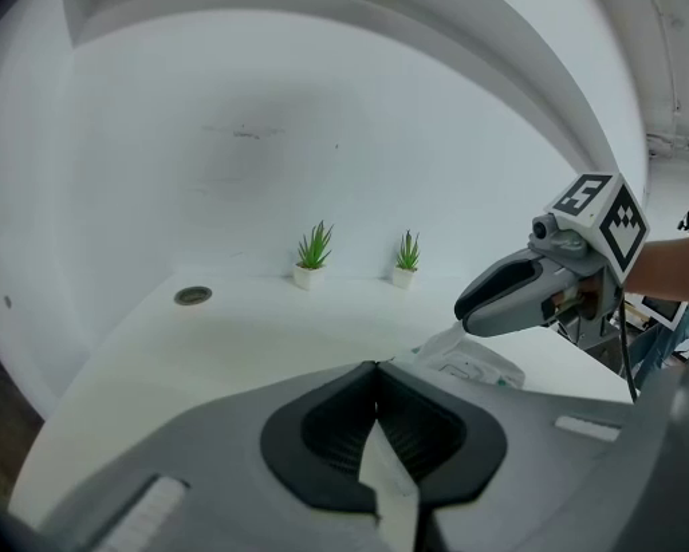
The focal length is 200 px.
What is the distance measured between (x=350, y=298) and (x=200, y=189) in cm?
36.4

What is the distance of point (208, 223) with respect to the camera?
36.7 cm

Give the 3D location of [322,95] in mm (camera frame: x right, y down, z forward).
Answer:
(-55, -350, 315)

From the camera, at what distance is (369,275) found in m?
0.486

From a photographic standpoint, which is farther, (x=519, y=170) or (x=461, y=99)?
(x=519, y=170)

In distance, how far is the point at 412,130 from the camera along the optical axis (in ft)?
1.216

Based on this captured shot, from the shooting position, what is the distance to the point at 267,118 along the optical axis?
315 millimetres

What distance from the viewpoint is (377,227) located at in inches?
17.46

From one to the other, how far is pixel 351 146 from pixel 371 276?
11.68 inches

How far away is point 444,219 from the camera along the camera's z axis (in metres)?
0.473

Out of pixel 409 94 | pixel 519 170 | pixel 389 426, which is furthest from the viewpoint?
pixel 519 170

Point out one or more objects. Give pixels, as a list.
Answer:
- pack [483,361]

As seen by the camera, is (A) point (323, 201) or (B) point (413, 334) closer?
(B) point (413, 334)

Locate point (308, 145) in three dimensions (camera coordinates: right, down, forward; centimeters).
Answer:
(-7.5, -25.2, 35.1)

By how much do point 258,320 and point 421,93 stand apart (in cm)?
57.2

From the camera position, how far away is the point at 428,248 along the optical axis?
49.6 cm

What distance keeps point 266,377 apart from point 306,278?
210 millimetres

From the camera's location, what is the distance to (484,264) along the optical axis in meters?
0.572
